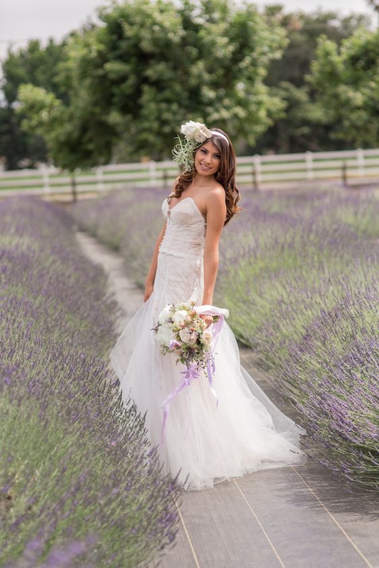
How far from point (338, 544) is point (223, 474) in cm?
106

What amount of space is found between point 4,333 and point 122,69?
17.3 meters

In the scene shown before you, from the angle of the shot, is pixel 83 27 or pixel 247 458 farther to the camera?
pixel 83 27

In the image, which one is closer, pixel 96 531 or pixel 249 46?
pixel 96 531

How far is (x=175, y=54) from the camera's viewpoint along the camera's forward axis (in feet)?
70.5

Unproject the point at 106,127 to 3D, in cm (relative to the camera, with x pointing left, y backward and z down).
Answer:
(219, -2362, -411)

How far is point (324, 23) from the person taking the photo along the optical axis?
64000mm

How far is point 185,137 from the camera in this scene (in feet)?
16.3

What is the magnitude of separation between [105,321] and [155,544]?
4001 millimetres

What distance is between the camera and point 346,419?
13.8ft

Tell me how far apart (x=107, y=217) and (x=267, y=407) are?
15.1 meters

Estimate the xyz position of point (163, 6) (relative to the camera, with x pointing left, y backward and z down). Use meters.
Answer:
(0.64, -22.09, -6.82)

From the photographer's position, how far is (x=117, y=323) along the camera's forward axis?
9.44 metres

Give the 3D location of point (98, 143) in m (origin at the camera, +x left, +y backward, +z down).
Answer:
(2.42, -23.80, -3.73)

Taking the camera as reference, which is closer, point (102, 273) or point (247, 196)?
point (102, 273)

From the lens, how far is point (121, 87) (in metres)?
21.6

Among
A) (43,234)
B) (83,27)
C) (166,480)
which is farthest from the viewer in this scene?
(83,27)

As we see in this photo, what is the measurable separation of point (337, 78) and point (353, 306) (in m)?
21.2

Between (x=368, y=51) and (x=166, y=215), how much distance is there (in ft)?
56.0

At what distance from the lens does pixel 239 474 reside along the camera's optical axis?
4.85m

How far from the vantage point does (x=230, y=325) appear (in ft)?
27.0

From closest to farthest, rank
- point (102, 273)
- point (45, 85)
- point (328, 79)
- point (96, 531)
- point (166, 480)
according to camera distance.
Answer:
point (96, 531) < point (166, 480) < point (102, 273) < point (328, 79) < point (45, 85)

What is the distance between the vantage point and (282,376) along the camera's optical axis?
555cm
